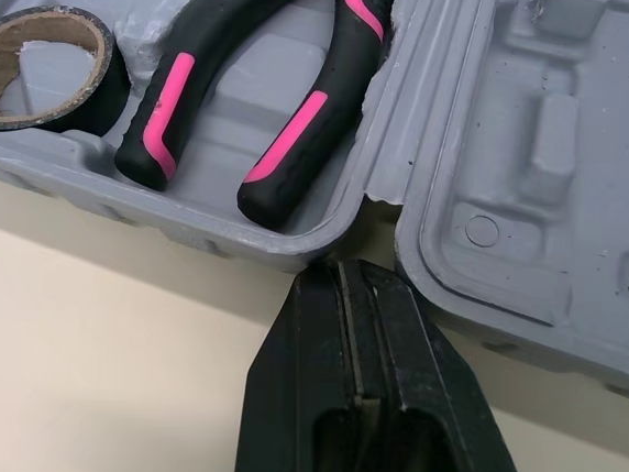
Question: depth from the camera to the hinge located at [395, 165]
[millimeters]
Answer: 87 mm

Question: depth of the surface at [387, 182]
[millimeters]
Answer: 86 mm

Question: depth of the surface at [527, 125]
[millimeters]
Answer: 101 mm

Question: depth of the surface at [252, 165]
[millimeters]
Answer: 106 mm

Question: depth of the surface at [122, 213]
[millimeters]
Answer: 94 mm

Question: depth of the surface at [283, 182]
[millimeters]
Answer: 89 mm

